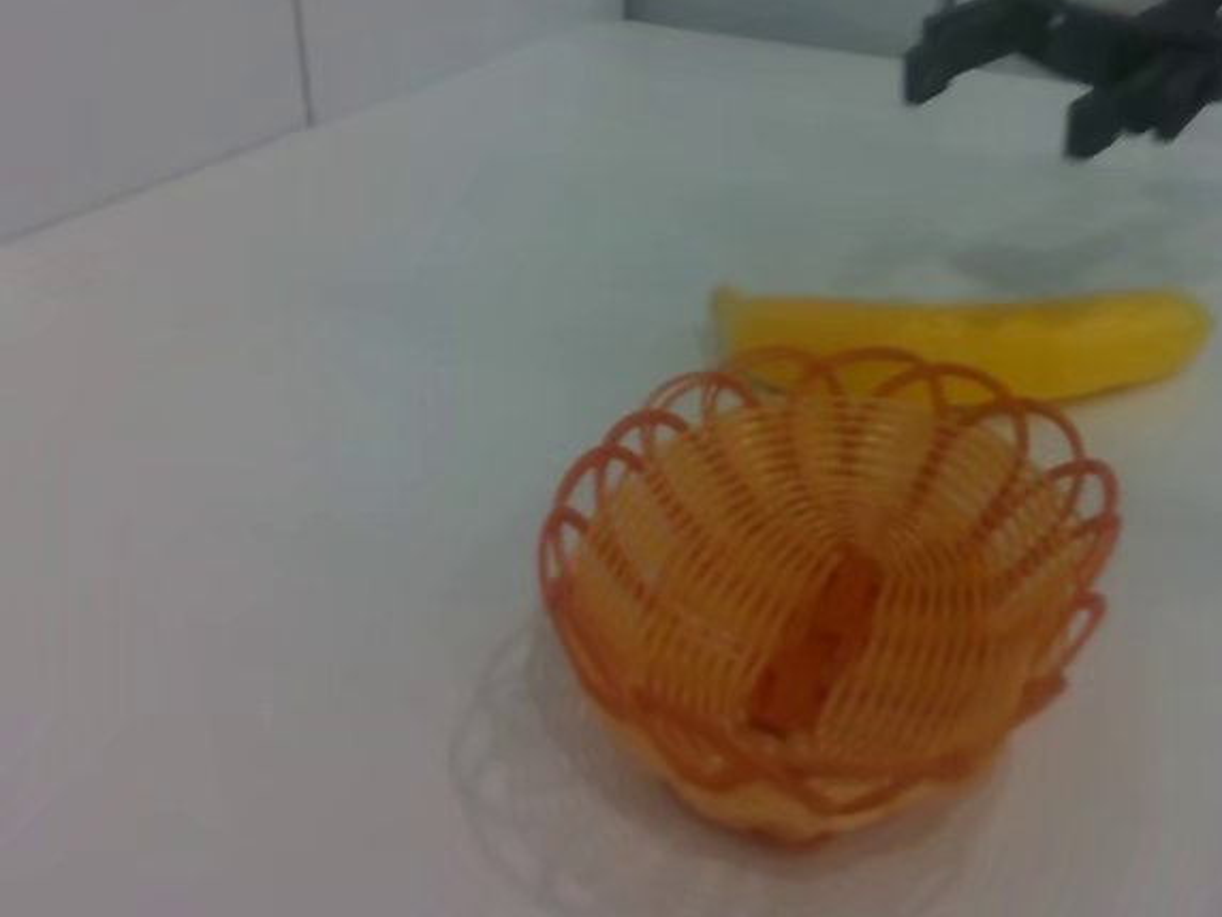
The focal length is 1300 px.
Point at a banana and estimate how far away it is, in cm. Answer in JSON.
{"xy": [962, 343], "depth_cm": 44.2}
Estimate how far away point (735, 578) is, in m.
0.337
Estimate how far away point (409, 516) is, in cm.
38.9
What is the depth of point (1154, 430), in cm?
45.3
